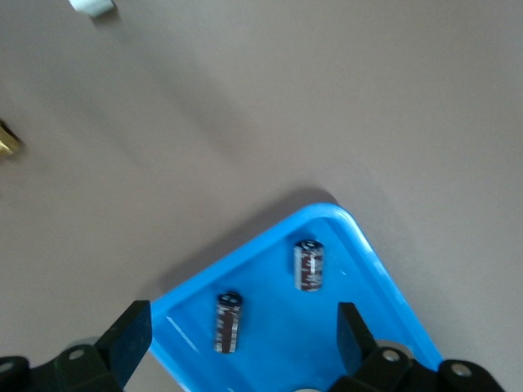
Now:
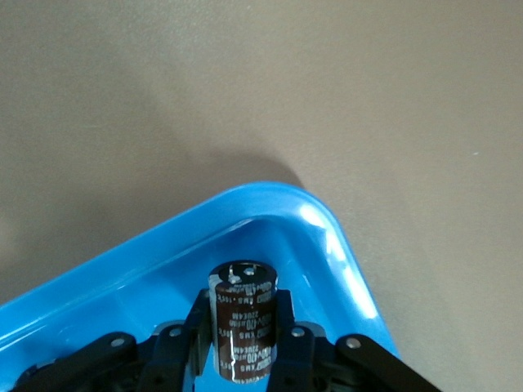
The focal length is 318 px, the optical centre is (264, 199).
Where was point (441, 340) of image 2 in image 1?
[421, 273]
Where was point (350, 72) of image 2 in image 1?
[353, 146]
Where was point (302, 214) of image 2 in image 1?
[336, 215]
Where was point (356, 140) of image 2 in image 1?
[359, 176]
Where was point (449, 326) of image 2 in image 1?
[424, 265]
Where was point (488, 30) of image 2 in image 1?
[418, 117]
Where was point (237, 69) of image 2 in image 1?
[300, 152]
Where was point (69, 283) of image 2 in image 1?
[241, 252]
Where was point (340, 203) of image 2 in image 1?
[355, 207]
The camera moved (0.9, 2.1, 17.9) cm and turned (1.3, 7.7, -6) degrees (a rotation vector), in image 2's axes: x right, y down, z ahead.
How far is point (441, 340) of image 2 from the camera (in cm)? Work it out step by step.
In image 1: (421, 273)
Lens distortion: small
With the camera's turn undone = (421, 273) rotated by (-1.3, -7.7, 6) degrees = (363, 290)
Disparity in x = 363 − 441 = -78 px
Pixels from centre = 363 − 264 = 99 px
Depth = (focal length × move right − pixels from centre × move ahead) / disparity = (318 × 0.9 − 99 × 17.9) / (-78) = (286.2 − 1772.1) / (-78) = -1485.9 / (-78) = 19.1 cm
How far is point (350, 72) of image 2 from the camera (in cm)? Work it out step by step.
In image 1: (353, 146)
Lens distortion: small
With the camera's turn undone = (353, 146) rotated by (-1.3, -7.7, 6) degrees = (313, 162)
Disparity in y = 162 − 72 = 90 px
Pixels from centre = 162 − 199 = -37 px
Depth = (focal length × move down − pixels from centre × move ahead) / disparity = (318 × 2.1 − (-37) × 17.9) / 90 = (667.8 − (-662.3)) / 90 = 1330.1 / 90 = 14.8 cm
